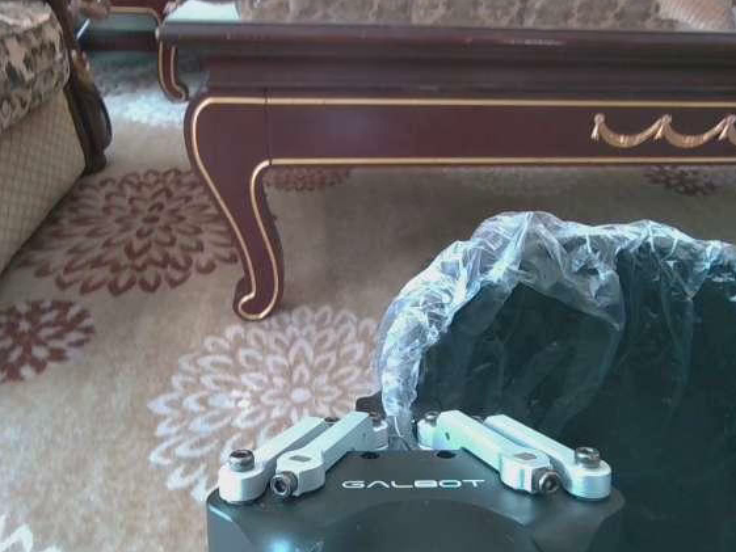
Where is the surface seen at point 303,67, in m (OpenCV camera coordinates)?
(-0.088, -0.285, 0.713)

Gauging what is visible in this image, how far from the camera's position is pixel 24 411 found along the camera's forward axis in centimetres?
78.6

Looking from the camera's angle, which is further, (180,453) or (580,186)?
(580,186)

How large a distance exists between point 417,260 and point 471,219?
247mm

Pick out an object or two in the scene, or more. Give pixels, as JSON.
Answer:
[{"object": "crinkly clear liner bag", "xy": [524, 273]}]

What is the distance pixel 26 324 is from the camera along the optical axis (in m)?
0.942

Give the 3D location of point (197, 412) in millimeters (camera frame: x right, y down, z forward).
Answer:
(-262, 210, 793)

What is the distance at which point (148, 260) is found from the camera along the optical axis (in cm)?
111.8

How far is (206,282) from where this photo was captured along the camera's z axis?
1064 mm

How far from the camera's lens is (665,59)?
2.431 ft

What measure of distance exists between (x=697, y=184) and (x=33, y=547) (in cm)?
177.4

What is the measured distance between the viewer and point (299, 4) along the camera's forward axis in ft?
2.602

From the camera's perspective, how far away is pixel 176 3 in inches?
68.82

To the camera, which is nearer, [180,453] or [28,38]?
[180,453]

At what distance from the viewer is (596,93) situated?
0.775m

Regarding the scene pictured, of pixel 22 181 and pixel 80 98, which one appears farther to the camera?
pixel 80 98

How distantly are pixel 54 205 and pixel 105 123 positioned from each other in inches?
13.57

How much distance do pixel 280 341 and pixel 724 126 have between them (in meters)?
0.820
